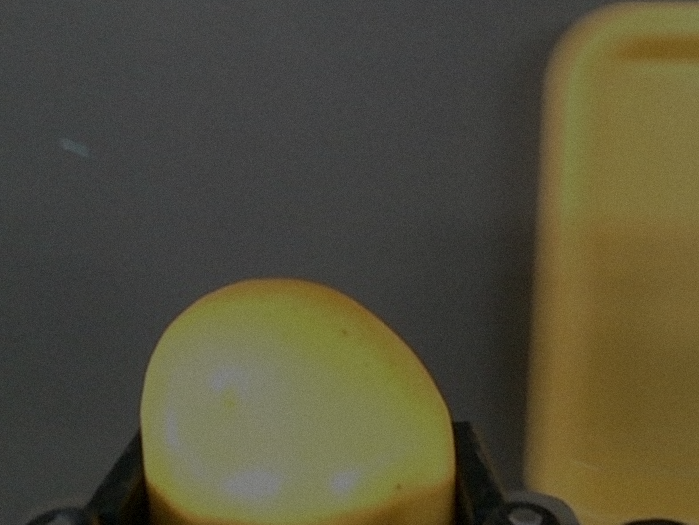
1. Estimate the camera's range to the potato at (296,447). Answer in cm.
~12.0 cm
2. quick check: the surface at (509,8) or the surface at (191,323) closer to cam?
the surface at (191,323)
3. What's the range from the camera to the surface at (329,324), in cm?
~13.3 cm
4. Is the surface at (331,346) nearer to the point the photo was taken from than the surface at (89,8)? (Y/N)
Y
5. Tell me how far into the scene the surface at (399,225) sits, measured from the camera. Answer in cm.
~35.5 cm
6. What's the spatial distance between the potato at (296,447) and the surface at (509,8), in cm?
~26.9 cm
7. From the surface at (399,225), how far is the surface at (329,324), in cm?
~22.5 cm
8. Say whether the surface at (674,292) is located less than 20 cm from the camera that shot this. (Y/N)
N
